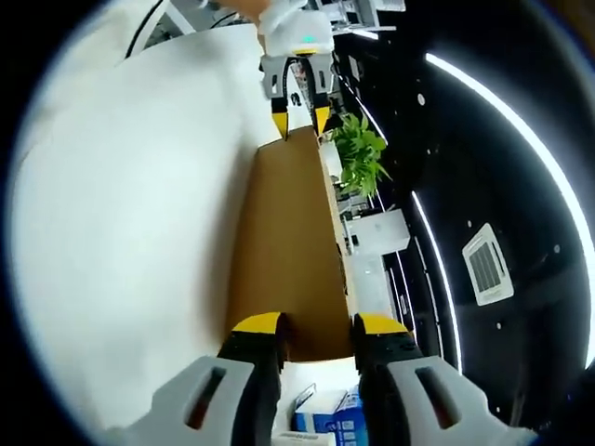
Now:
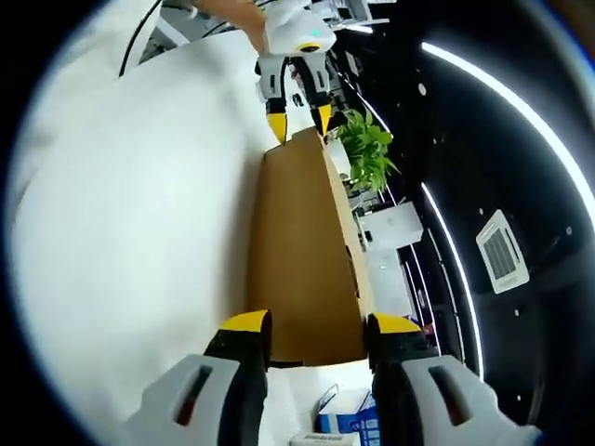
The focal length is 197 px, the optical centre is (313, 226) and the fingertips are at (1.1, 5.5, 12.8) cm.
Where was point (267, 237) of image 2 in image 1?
[252, 233]
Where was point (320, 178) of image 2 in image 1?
[315, 176]
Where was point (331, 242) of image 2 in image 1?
[322, 239]
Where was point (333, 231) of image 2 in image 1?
[324, 229]
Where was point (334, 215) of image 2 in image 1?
[326, 212]
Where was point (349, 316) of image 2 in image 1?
[336, 315]
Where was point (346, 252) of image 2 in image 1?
[336, 250]
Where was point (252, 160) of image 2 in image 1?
[245, 155]
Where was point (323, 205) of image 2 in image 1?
[317, 202]
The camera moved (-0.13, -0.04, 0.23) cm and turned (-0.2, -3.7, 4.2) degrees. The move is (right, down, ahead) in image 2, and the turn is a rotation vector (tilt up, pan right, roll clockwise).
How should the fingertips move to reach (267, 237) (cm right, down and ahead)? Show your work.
Same point in image 1: (252, 233)
Lens distortion: small
Without the rotation = (252, 233) rotated by (0.2, 3.7, -4.2) degrees = (266, 236)
Disparity in x = 266 − 267 = -1 px, too small to triangulate
Depth by eye ≈ 18.5 cm
Right of the camera = (x − centre x) × depth / focal length = (267 − 313) × 18.5 / 197 = -4.3 cm
Down from the camera = (y − centre y) × depth / focal length = (237 − 226) × 18.5 / 197 = 1.0 cm
Offset = (right, down, depth) − fingertips = (-4.3, 1.0, 18.5) − (1.1, 5.5, 12.8) = (-5.4, -4.5, 5.7) cm
Between the fingers? no
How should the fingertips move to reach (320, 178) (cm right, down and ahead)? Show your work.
Same point in image 1: (315, 176)
Lens distortion: small
Without the rotation = (315, 176) rotated by (0.2, 3.7, -4.2) degrees = (324, 175)
Disparity in x = 324 − 320 = 4 px, too small to triangulate
Depth by eye ≈ 19.4 cm
Right of the camera = (x − centre x) × depth / focal length = (320 − 313) × 19.4 / 197 = 0.7 cm
Down from the camera = (y − centre y) × depth / focal length = (178 − 226) × 19.4 / 197 = -4.7 cm
Offset = (right, down, depth) − fingertips = (0.7, -4.7, 19.4) − (1.1, 5.5, 12.8) = (-0.4, -10.2, 6.6) cm
Between the fingers? no
